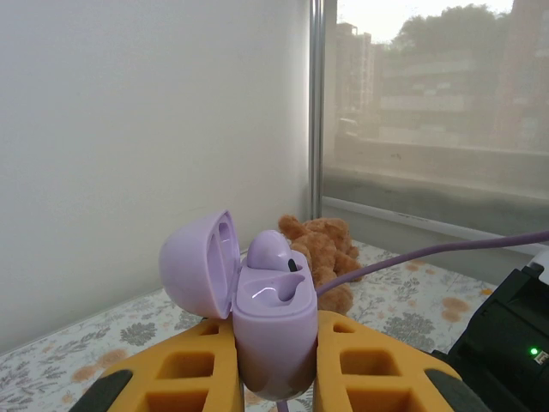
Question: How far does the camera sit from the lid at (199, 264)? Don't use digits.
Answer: Seven centimetres.

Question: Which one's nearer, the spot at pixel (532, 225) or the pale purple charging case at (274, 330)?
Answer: The pale purple charging case at (274, 330).

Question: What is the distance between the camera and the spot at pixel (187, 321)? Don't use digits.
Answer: Fifty-nine centimetres.

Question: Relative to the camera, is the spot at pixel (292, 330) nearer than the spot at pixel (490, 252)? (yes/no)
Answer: Yes.

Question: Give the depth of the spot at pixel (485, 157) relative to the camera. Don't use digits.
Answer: Seventy-four centimetres.

